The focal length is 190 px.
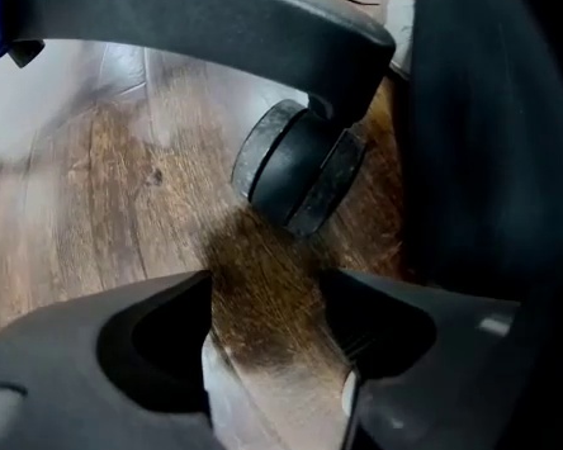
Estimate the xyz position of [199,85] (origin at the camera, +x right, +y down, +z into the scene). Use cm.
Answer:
(-7.6, -12.5, 13.5)

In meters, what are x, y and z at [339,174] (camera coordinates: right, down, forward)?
(0.023, -0.020, 0.073)

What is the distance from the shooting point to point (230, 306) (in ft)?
0.36

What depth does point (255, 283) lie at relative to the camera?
114mm

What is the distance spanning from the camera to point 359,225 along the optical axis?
12.7cm

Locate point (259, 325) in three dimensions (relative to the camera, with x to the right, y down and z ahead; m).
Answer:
(-0.012, 0.059, 0.110)

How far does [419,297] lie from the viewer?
5.6cm

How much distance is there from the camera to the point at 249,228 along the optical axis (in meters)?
0.12

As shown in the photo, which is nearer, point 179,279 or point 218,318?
point 179,279

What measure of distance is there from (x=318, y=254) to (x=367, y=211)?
1.82 inches

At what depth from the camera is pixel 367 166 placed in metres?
0.14

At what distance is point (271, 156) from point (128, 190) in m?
0.12

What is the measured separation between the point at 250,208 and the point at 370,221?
8.3 centimetres

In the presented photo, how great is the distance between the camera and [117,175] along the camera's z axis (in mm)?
114

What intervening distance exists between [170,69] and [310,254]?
0.22 metres

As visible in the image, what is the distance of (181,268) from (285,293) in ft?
0.21

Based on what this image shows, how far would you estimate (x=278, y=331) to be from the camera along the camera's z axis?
0.11 metres

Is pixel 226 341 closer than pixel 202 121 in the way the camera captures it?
Yes

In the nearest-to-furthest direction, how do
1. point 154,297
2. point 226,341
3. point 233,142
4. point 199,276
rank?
point 154,297 → point 199,276 → point 226,341 → point 233,142

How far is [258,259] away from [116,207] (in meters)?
0.11

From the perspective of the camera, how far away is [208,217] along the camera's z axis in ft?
0.39

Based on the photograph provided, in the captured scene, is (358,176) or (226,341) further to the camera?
(358,176)

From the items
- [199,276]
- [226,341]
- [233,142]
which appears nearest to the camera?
[199,276]
